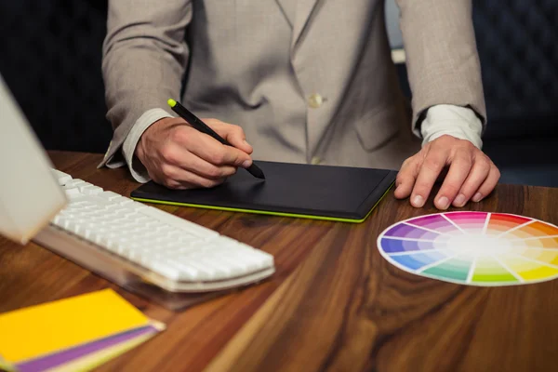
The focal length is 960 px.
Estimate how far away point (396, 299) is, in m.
0.768
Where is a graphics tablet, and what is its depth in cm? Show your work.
Position in the image: (285, 192)
Edges: (131, 196), (390, 187)
Span in pixels = √((390 − 131)² + (196 − 187)²) = 259 px
True span ≈ 26.4 cm
Distance = focal length × true span ÷ span in pixels = 960 × 26.4 ÷ 259 = 97.9 cm
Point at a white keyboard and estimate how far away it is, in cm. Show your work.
Position in the image: (147, 244)
Edges: (54, 218), (272, 273)
Span in pixels = √((272 − 54)² + (273 − 218)²) = 225 px
True span ≈ 19.2 cm
Distance = focal length × true span ÷ span in pixels = 960 × 19.2 ÷ 225 = 81.9 cm
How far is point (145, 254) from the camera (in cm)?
78.4
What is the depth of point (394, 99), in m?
1.379
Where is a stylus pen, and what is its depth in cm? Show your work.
Position in the image: (208, 131)
Edges: (168, 99), (264, 178)
Span in pixels = √((264 − 168)² + (178 − 99)²) = 124 px
True span ≈ 12.9 cm
Distance = focal length × true span ÷ span in pixels = 960 × 12.9 ÷ 124 = 99.9 cm
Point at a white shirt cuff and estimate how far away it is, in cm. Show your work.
Position in the image: (134, 140)
Edges: (132, 176), (151, 109)
Span in pixels = √((151 − 132)² + (176 − 109)²) = 70 px
True span ≈ 8.0 cm
Distance = focal length × true span ÷ span in pixels = 960 × 8.0 ÷ 70 = 109.7 cm
